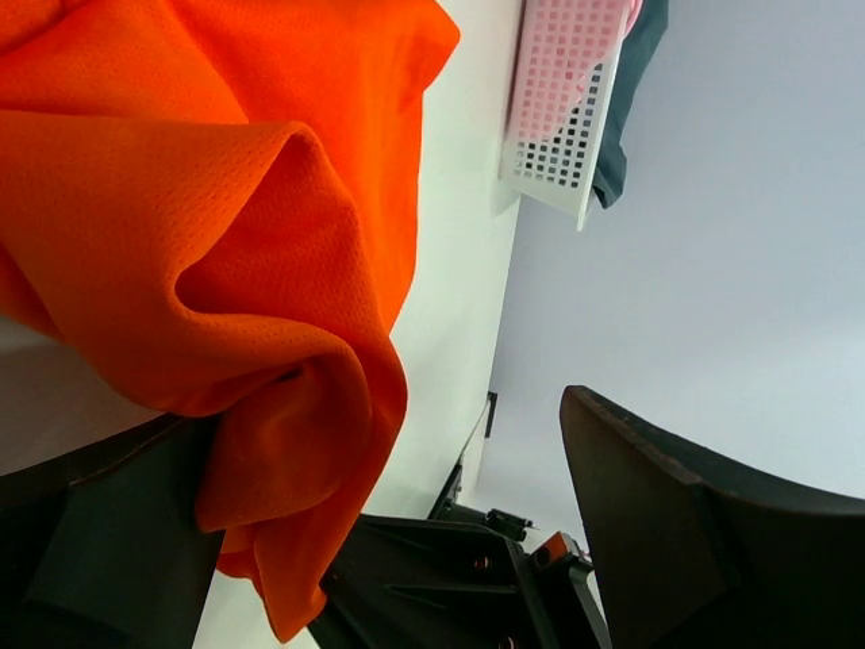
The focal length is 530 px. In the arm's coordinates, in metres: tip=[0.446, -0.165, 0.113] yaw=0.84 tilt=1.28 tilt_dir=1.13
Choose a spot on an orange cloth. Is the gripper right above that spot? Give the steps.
Orange cloth: pixel (208, 156)
Going straight down, the gripper lands at: (162, 340)
Offset right in the picture ≈ -0.040 m, ignoring height (the point only appears right of the landing spot because of the viewpoint)
Offset up in the picture ≈ 0.076 m
Picture right, in the arm's axes = (cos(yaw), sin(yaw)) = (cos(0.84), sin(0.84)) = (0.667, 0.745)
Picture up, in the arm's axes = (-sin(yaw), cos(yaw)) = (-0.745, 0.667)
Move = offset right · picture right + offset up · picture up = -0.040 · (0.667, 0.745) + 0.076 · (-0.745, 0.667) = (-0.083, 0.021) m
New position = tip + move = (0.446, -0.165) + (-0.083, 0.021) = (0.363, -0.144) m
Distance to move = √((-0.083)² + 0.021²) = 0.086 m
Lined up (within 0.02 m)? 0.086 ≥ 0.02, so no
